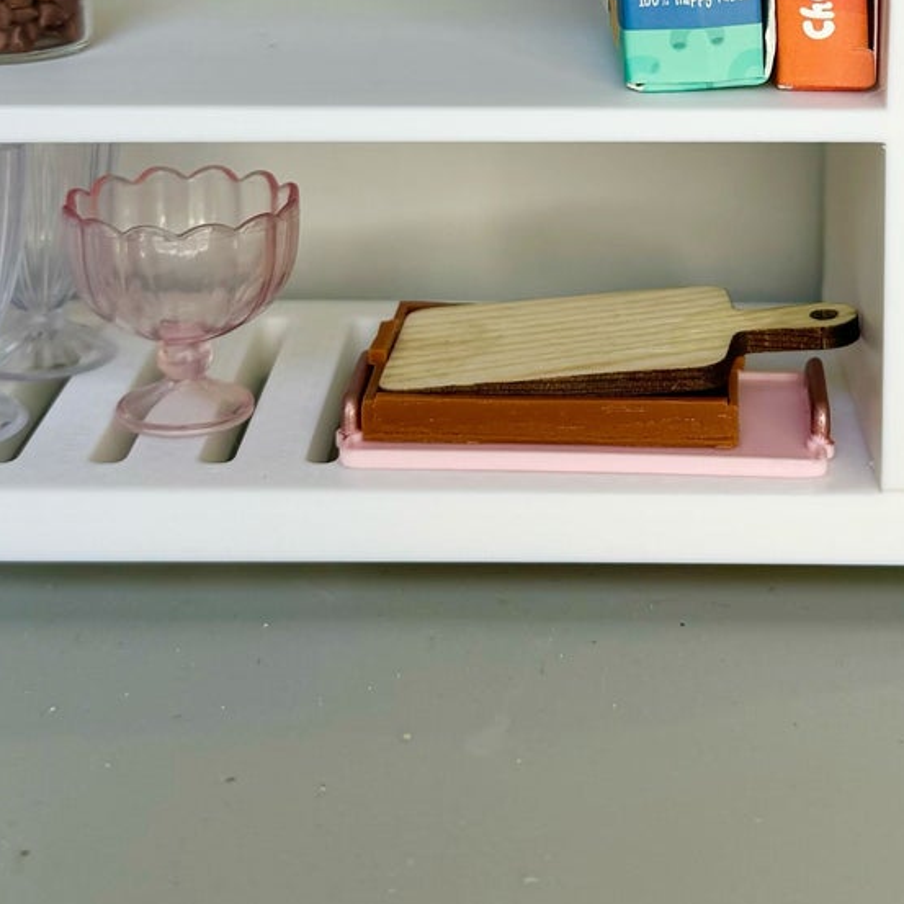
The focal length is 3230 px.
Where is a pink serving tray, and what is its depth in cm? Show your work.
Location: (757, 453)
Endpoints: (349, 466), (827, 429)
Size in pixels = √((827 - 349)² + (466 - 429)²) = 479 px
Physical size ≈ 6.3 cm
Depth = focal length × physical size / size in pixels = 3230 × 6.3 / 479 = 42.5 cm
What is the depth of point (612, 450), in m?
0.42
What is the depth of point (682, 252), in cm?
50.1
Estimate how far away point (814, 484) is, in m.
0.41
